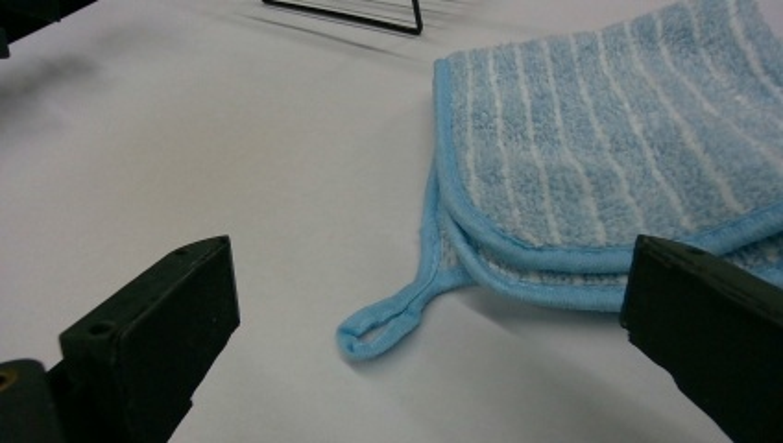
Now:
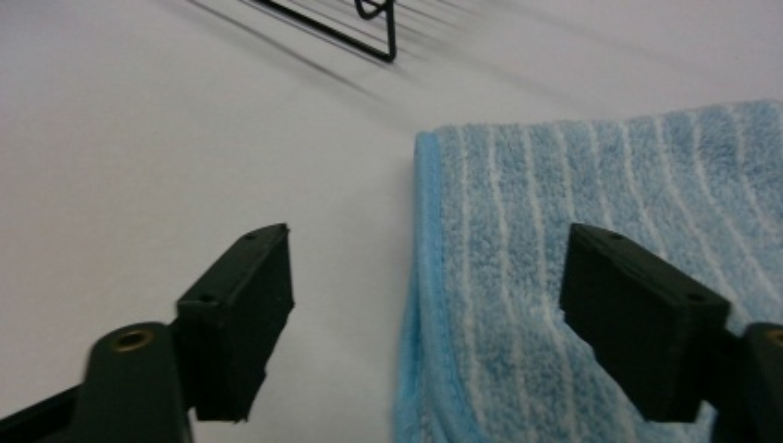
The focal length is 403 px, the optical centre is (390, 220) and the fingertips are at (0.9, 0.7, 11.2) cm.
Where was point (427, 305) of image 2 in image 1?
[440, 152]
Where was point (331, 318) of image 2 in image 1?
[375, 188]
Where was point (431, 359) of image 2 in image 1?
[443, 179]
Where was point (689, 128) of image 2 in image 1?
[652, 22]
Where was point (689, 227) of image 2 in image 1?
[649, 85]
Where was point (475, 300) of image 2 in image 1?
[476, 146]
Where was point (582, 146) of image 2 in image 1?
[563, 49]
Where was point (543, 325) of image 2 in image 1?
[529, 158]
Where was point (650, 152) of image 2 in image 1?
[620, 45]
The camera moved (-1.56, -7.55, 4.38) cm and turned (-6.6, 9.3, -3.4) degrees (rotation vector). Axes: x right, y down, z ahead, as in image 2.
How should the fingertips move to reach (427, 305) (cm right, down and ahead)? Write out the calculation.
In image 1: (440, 152)
Lens distortion: small
Without the rotation = (440, 152) rotated by (6.6, -9.3, 3.4) degrees = (380, 105)
Parallax in y = 105 − 305 = -200 px
Pixels from centre = 105 − 220 = -115 px
Depth = (focal length × move down − pixels from centre × move ahead) / parallax = (403 × (-7.55) − (-115) × 4.38) / (-200) = (-3042.65 − (-503.7)) / (-200) = -2538.95 / (-200) = 12.7 cm
Right of the camera = (x − centre x) × depth / focal length = (427 − 390) × 12.7 / 403 = 1.2 cm
Down from the camera = (y − centre y) × depth / focal length = (305 − 220) × 12.7 / 403 = 2.7 cm
From the fingertips = (right, down, depth) − fingertips = (1.2, 2.7, 12.7) − (0.9, 0.7, 11.2) = (0.3, 2.0, 1.5) cm
Between the fingers? no
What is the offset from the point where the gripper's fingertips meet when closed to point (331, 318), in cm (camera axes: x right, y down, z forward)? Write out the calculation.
In image 1: (375, 188)
Lens distortion: small
Without the rotation = (375, 188) rotated by (6.6, -9.3, 3.4) degrees = (311, 137)
Parallax in y = 137 − 318 = -181 px
Pixels from centre = 137 − 220 = -83 px
Depth = (focal length × move down − pixels from centre × move ahead) / parallax = (403 × (-7.55) − (-83) × 4.38) / (-181) = (-3042.65 − (-363.54)) / (-181) = -2679.11 / (-181) = 14.8 cm
Right of the camera = (x − centre x) × depth / focal length = (331 − 390) × 14.8 / 403 = -2.2 cm
Down from the camera = (y − centre y) × depth / focal length = (318 − 220) × 14.8 / 403 = 3.6 cm
From the fingertips = (right, down, depth) − fingertips = (-2.2, 3.6, 14.8) − (0.9, 0.7, 11.2) = (-3.1, 2.9, 3.6) cm
Between the fingers? no
